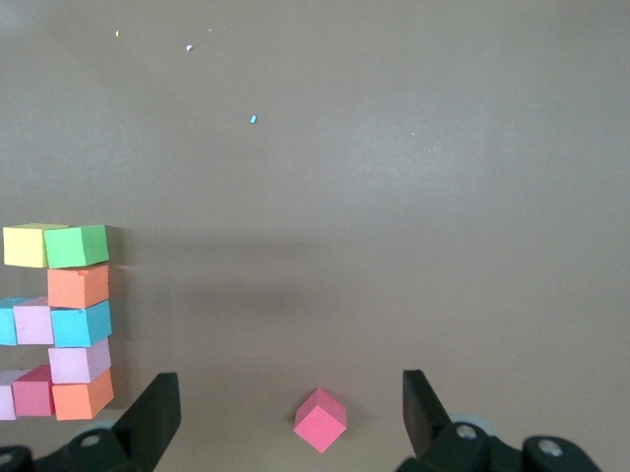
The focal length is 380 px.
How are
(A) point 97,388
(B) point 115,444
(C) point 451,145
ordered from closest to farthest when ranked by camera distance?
(B) point 115,444, (C) point 451,145, (A) point 97,388

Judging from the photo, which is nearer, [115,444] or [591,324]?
[115,444]

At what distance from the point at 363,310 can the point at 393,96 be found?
34.0cm

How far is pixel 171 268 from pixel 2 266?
302 mm

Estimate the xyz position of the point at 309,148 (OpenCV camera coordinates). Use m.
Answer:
(-0.012, -0.139, 0.597)

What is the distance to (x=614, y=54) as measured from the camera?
554 mm

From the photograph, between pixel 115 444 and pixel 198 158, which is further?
pixel 198 158

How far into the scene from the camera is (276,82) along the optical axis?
1.926ft

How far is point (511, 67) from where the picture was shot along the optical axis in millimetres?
565

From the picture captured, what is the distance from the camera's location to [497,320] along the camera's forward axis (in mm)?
615

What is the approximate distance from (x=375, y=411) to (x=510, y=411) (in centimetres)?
22.5

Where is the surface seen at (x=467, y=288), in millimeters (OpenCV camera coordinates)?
(241, 82, 611)

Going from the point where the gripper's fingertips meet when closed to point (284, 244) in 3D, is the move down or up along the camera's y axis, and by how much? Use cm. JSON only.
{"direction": "up", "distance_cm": 4.9}

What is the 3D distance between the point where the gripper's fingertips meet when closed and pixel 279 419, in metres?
0.56

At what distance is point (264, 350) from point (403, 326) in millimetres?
235

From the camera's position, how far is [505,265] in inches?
23.74

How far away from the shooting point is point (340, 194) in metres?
0.60

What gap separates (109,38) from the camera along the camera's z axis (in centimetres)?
59.2

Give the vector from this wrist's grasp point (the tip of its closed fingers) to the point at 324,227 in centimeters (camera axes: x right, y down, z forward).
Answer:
(2.2, -7.6, 44.8)

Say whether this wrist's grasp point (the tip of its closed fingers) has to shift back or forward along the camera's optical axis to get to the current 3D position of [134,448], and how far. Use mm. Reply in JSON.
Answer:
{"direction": "back", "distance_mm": 49}

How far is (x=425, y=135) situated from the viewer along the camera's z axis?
58.5 cm

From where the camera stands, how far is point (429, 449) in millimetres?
103

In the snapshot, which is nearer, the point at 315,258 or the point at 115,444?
the point at 115,444

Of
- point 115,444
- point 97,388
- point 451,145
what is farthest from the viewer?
point 97,388

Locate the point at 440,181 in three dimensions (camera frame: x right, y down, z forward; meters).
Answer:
(0.192, -0.087, 0.592)

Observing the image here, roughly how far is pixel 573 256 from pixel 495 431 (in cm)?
31.9

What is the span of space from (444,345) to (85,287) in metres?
0.58
